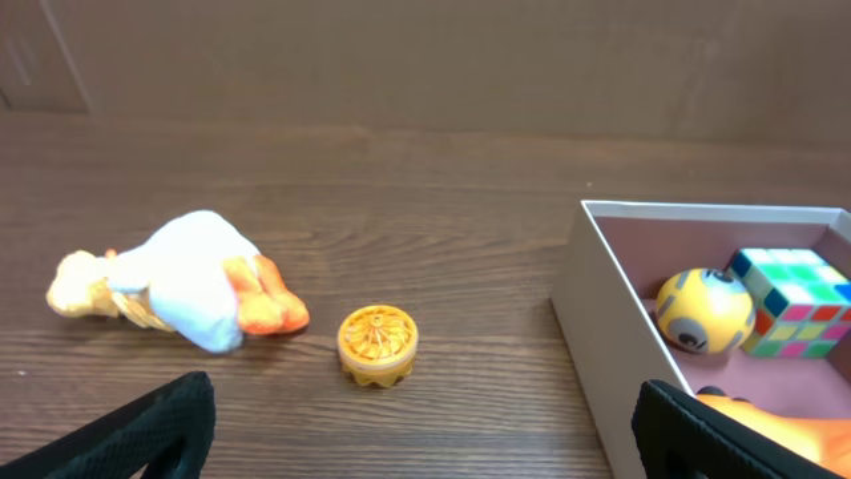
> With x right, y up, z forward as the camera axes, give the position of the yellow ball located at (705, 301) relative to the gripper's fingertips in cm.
(18.1, -0.5, 18.2)
